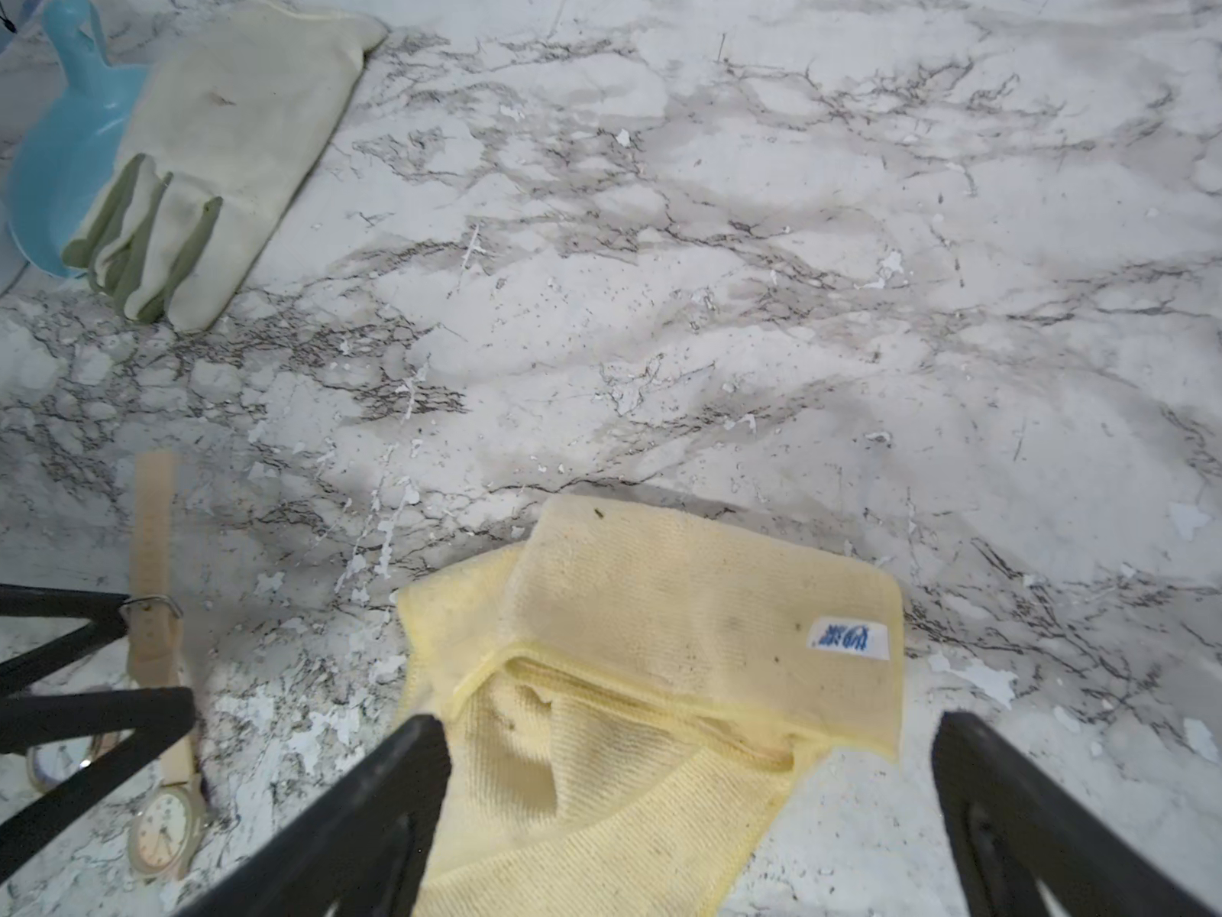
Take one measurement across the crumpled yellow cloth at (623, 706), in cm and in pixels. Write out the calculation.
Actual size ≈ 20.2 cm
Opposite edges: (400, 706), (903, 706)
Size in pixels = 903 − 400 = 503 px
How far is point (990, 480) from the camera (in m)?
0.23
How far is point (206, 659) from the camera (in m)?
0.25
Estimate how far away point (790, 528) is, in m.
0.23
